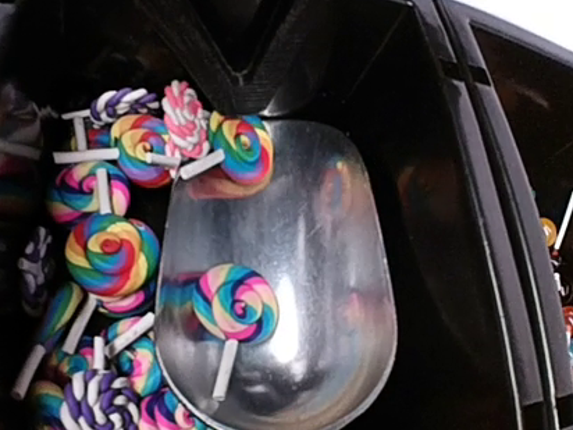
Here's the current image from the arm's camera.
Question: What's the as-the-crow-flies distance from point [85, 167] to point [327, 405]? Give it in cm. Round it. Don't use digits.
Answer: Ten centimetres

Question: If you measured straight from point [562, 210] to point [523, 52] with a ruler, what would you get? Give it in cm. Round it. Don't use digits.
Answer: Ten centimetres

Question: Depth reading at point [327, 405]? Give it in cm. Round it. Don't use digits.
Answer: Ten centimetres

Question: Ranking point [189, 333] and point [523, 52] by distance from the camera, which comes out farther?
Answer: Point [523, 52]

Question: I'd like the distance from the camera to point [562, 210]. Give it in cm. Round it. Don't use digits.
Answer: Twenty-one centimetres

Question: What is the direct line distance between point [278, 188] and point [189, 333]? Give it in cm. Round it. Don't use digits.
Answer: Five centimetres

Question: Determine whether point [85, 167] is located at a distance greater than 22 centimetres from the camera. Answer yes or no.
Answer: No

Question: Find the distance between point [278, 188] and the camera. Give it in cm. Round it. Don't use digits.
Answer: Fourteen centimetres

